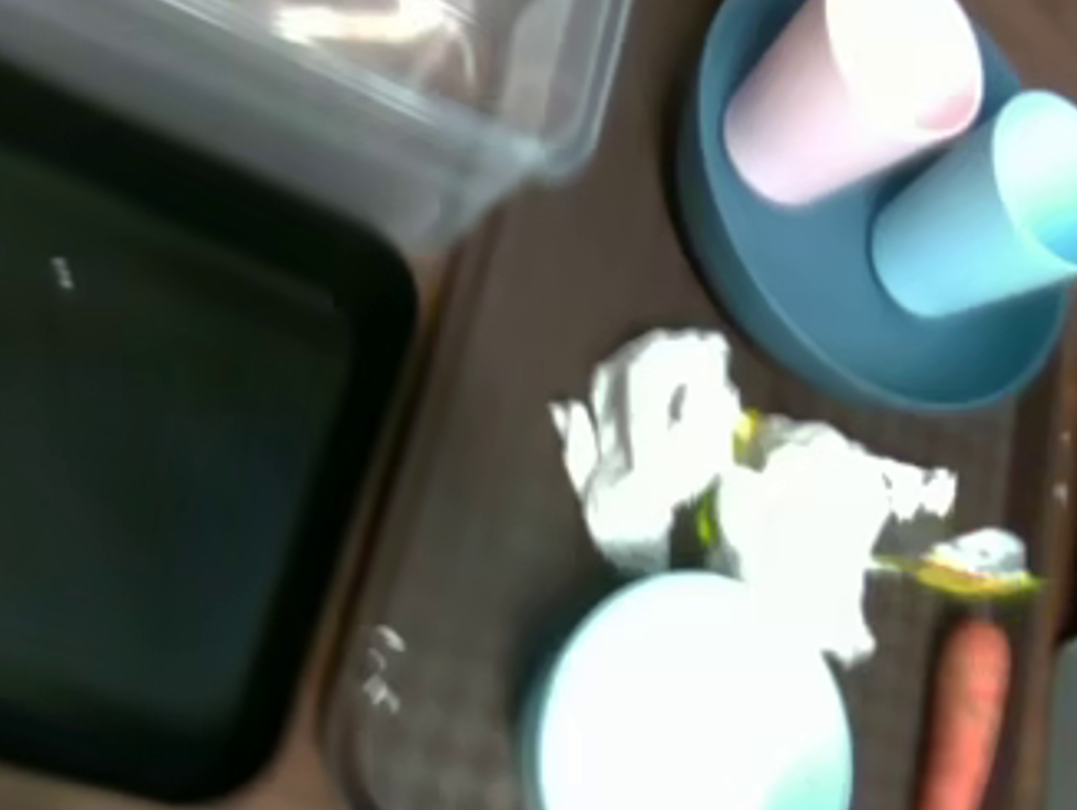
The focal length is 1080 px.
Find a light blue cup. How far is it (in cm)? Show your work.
Location: (1012, 219)
Edges: (972, 133), (1019, 291)
Size in the image = sqrt((1019 - 972)^2 + (291 - 133)^2) = 165 px
Real size: about 6.6 cm
Depth = focal length * real size / size in the image = 1080 * 6.6 / 165 = 43.2 cm
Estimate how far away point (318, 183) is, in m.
0.335
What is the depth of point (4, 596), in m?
0.310
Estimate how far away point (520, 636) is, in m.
0.381
